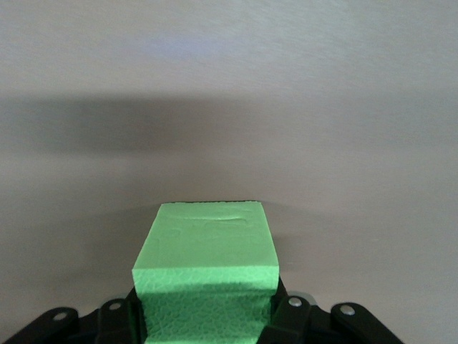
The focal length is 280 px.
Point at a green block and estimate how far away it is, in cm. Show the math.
Pixel: (205, 270)
Opposite edges: (132, 272), (278, 272)
Apparent size = 278 - 132 = 146 px
Real size ≈ 5.8 cm
Depth = focal length * real size / apparent size = 280 * 5.8 / 146 = 11.1 cm
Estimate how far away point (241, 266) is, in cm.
11.0
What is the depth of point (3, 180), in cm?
15.3
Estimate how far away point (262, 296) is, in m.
0.115
